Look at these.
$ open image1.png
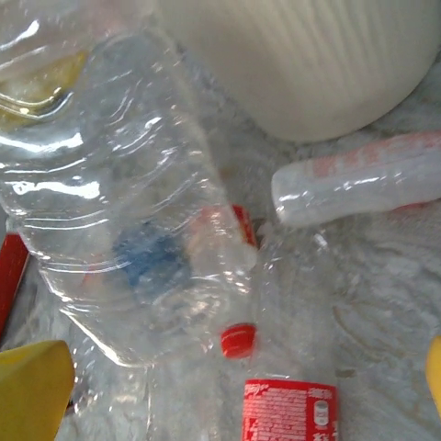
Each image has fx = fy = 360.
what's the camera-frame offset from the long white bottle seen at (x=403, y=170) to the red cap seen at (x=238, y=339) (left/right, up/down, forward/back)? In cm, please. 11.7 left; 12.6 down; 2.1 forward
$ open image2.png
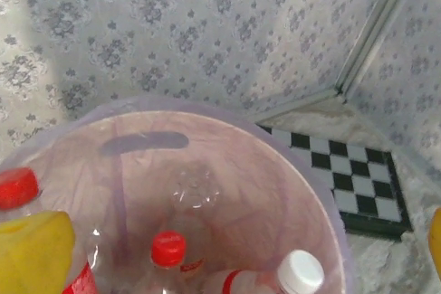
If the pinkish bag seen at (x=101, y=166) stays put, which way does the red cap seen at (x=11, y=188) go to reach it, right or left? right
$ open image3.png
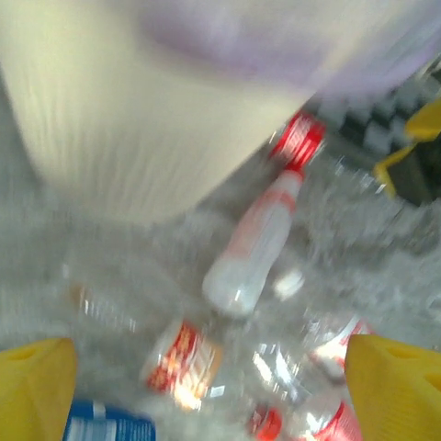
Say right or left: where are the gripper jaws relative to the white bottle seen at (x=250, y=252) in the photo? left
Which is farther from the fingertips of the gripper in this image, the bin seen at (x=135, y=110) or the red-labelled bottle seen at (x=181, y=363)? red-labelled bottle
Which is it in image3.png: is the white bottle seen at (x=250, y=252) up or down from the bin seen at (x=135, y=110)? down
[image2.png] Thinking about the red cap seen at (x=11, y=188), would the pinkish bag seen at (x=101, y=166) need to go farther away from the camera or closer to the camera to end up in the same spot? closer
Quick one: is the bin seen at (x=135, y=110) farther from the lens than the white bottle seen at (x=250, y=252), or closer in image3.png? closer
